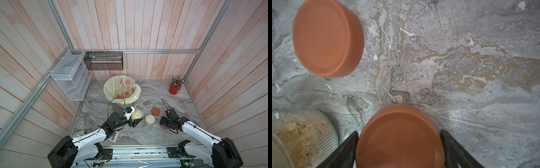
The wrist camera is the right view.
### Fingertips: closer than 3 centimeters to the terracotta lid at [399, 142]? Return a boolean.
True

